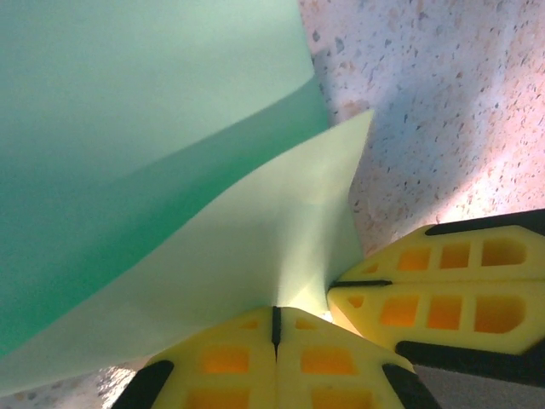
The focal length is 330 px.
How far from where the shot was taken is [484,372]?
0.067 metres

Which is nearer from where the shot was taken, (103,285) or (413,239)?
(103,285)

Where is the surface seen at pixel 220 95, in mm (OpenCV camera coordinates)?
(-11, -22, 67)

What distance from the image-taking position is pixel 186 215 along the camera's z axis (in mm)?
71

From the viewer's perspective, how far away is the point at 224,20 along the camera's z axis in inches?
2.43

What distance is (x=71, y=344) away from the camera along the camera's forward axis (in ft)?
0.216

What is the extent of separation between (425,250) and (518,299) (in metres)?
0.030

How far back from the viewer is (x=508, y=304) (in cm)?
7.7

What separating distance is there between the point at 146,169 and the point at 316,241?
5.6cm

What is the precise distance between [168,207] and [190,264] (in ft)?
0.050

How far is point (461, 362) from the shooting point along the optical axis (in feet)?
0.231

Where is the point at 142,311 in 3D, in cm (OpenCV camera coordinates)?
(-2.8, 2.3, 7.2)

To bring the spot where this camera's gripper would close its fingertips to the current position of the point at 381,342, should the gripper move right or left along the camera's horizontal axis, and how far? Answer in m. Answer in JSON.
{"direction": "right", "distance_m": 0.027}

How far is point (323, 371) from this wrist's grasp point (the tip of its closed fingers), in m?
0.025

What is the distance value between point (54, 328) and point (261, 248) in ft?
0.154

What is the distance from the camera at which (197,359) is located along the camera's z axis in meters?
0.065

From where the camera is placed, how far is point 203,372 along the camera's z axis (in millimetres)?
61

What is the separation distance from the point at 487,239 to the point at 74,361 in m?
0.107

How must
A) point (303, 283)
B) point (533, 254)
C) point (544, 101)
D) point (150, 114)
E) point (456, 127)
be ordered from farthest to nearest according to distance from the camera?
point (544, 101)
point (456, 127)
point (303, 283)
point (533, 254)
point (150, 114)

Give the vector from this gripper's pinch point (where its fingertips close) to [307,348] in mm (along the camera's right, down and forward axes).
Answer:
(6, -4, -24)

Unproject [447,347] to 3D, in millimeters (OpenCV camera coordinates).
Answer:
(40, 33, 75)

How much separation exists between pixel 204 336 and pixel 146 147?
0.042m

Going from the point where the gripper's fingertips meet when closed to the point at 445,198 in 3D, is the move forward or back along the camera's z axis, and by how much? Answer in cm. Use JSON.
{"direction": "forward", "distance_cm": 4.8}

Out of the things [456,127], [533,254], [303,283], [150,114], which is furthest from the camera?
[456,127]

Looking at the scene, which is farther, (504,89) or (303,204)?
(504,89)

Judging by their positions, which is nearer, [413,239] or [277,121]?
[277,121]

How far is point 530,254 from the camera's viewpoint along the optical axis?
0.082m
